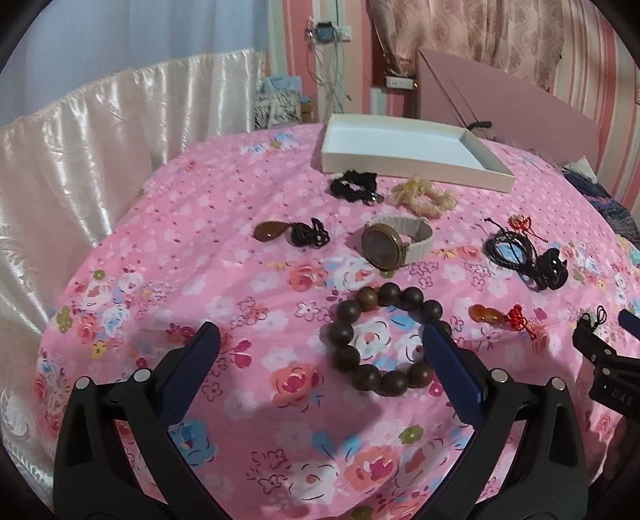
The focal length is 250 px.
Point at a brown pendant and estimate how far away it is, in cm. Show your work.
Pixel: (265, 232)
Edge pixels: (254, 231), (285, 231)
Size in pixels = 285 - 254 = 31 px
Physical size ≈ 3.4 cm
Distance from the camera = focal length * physical size / size in pixels = 250 * 3.4 / 31 = 27.4 cm
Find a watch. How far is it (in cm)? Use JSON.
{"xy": [385, 250], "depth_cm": 21.5}
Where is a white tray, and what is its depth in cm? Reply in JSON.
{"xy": [396, 147], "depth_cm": 42.8}
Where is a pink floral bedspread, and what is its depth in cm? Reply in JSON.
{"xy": [276, 434], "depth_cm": 13.0}
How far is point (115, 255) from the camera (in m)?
0.208
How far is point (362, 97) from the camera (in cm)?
112.8
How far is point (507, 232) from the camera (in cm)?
23.8
